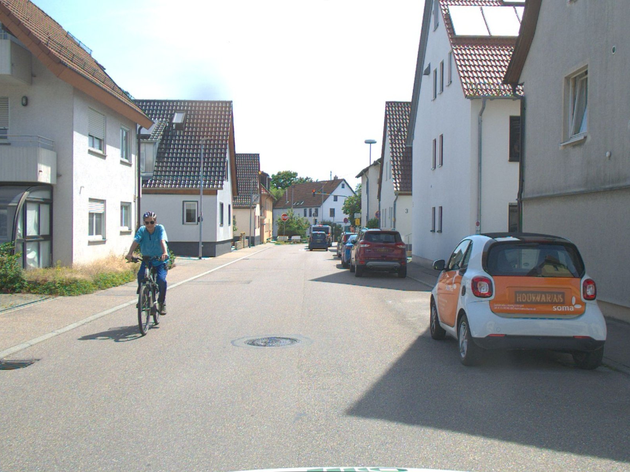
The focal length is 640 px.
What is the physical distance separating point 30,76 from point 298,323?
1226 cm

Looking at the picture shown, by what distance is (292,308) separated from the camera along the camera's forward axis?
12.8m

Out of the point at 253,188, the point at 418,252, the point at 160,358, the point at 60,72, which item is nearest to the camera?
the point at 160,358

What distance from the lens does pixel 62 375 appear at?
7.04 metres

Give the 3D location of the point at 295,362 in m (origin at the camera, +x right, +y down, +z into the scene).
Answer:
(-0.23, 1.41, 7.47)

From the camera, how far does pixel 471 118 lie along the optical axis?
821 inches

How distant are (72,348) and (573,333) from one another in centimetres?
640

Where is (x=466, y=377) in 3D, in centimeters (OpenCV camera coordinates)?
(164, 146, 689)

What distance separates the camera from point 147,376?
687 cm

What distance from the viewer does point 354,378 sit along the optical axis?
6789mm

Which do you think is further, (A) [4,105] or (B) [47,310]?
(A) [4,105]

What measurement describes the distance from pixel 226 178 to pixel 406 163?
40.5ft

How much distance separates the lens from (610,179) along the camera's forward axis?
11.1 meters

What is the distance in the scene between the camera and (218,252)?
39281 mm

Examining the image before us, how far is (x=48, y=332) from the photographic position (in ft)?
32.4

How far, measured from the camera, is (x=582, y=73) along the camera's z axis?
12.8m

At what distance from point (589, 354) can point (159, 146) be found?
116 ft

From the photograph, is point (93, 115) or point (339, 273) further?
point (339, 273)

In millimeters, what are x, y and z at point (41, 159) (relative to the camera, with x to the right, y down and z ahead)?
(-7391, -1965, 17280)

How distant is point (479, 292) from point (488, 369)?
33.6 inches

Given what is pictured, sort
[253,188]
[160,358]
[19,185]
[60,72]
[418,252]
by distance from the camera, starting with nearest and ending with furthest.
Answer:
[160,358], [60,72], [19,185], [418,252], [253,188]

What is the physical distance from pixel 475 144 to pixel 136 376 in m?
16.4

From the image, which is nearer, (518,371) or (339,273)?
(518,371)
